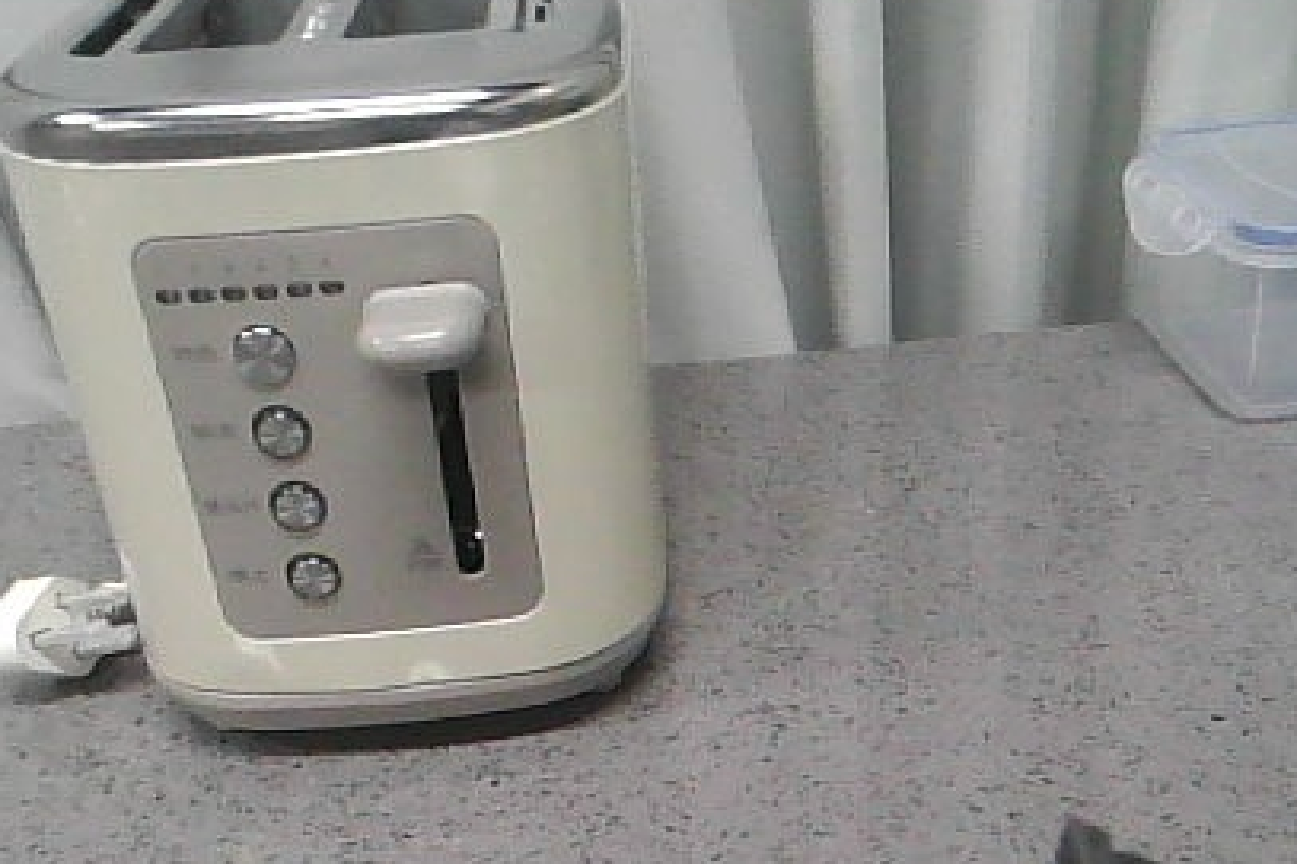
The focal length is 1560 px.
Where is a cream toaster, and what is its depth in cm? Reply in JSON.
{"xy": [323, 170], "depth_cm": 34.9}
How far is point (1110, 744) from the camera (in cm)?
42.7
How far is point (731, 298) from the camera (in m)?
0.647
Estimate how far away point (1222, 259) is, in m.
0.557
